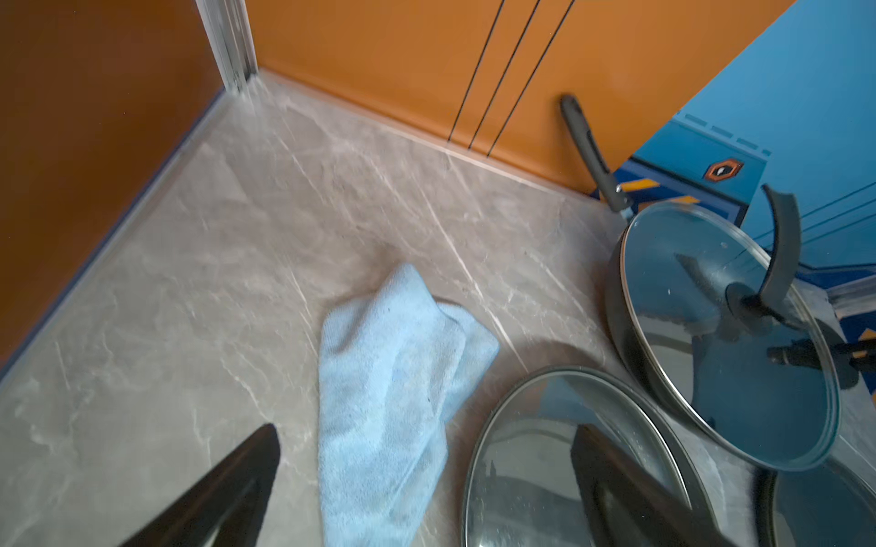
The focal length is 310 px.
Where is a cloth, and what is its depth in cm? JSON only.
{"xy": [379, 403], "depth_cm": 30.0}
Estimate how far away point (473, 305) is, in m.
0.39
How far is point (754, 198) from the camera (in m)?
0.51
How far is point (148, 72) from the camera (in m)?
0.34
